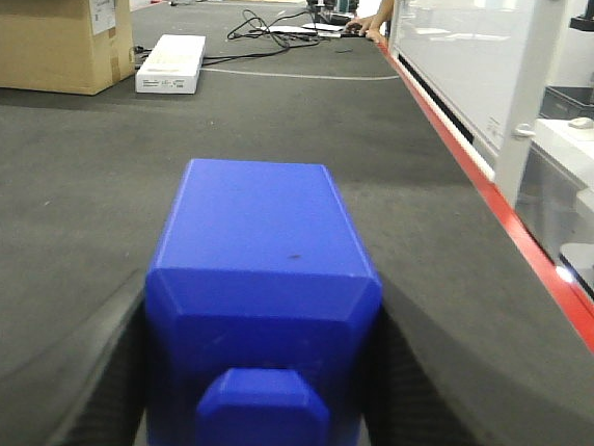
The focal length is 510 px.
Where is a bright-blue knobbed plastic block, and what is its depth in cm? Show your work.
Location: (263, 280)
Opposite edges: (145, 303), (379, 303)
Size in the image = 379 − 145 = 234 px
Actual size ≈ 4.6 cm
Depth = focal length × actual size ÷ size in the image = 510 × 4.6 ÷ 234 = 10.0 cm
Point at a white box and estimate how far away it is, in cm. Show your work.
Location: (170, 71)
Opposite edges: (145, 63), (201, 65)
Size in the image = √((201 − 145)² + (65 − 63)²) = 56 px
Actual size ≈ 14.2 cm
Depth = focal length × actual size ÷ size in the image = 510 × 14.2 ÷ 56 = 129.3 cm
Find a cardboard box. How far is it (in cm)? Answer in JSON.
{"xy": [61, 40], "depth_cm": 113.2}
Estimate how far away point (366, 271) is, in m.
0.103
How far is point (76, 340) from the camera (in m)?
0.090
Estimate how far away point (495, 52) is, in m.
0.878
